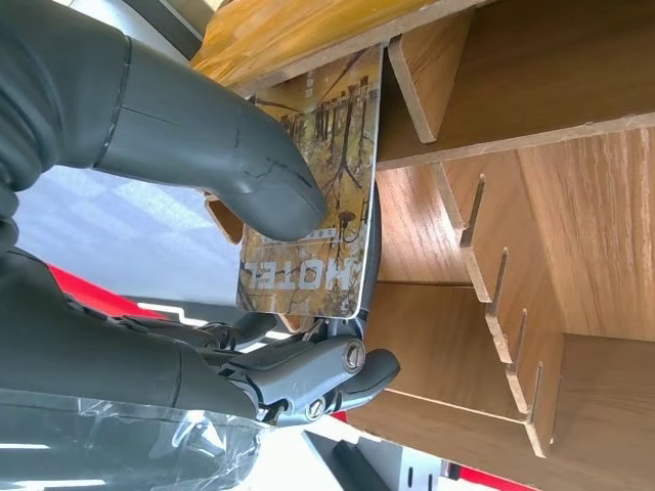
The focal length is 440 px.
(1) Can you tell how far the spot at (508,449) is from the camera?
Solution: Close to 20.4 cm.
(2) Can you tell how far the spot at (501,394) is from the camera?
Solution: Close to 19.2 cm.
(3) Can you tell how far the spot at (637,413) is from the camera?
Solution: Close to 17.9 cm.
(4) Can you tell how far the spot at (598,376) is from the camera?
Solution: Close to 19.3 cm.
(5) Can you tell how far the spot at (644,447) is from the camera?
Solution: Close to 17.2 cm.
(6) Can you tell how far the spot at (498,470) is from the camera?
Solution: Close to 20.2 cm.
